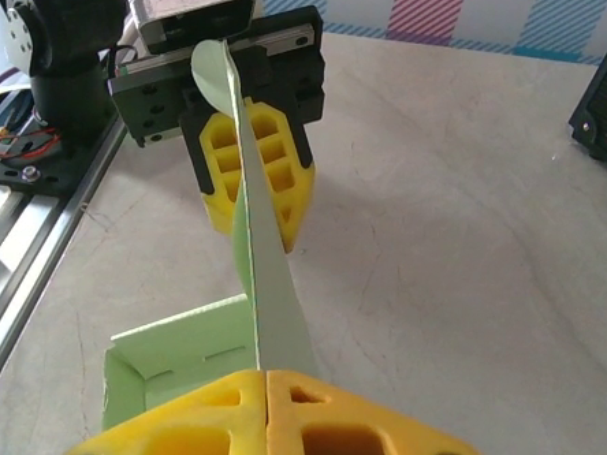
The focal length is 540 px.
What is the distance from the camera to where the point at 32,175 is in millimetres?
412

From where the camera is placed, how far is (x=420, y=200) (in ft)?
1.539

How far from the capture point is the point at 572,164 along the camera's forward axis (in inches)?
20.94

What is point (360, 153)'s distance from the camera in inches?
19.95

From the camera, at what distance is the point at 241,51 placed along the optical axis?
0.772 ft

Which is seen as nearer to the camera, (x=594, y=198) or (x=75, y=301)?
(x=75, y=301)

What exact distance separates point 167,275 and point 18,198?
0.487 feet

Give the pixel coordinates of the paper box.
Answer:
(270, 265)

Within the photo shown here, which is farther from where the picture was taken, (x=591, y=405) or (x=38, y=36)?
(x=38, y=36)

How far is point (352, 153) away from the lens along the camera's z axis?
503 mm

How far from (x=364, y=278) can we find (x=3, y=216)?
0.922 ft

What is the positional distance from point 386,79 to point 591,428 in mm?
399

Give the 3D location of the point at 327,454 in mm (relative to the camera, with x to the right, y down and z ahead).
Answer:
(3, 31, 75)

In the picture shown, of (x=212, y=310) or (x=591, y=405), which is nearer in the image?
(x=212, y=310)

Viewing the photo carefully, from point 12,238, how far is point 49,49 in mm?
145

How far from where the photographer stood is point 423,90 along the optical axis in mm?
599

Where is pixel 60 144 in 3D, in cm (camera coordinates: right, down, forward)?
(-21.1, -7.2, 44.8)

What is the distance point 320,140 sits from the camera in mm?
513
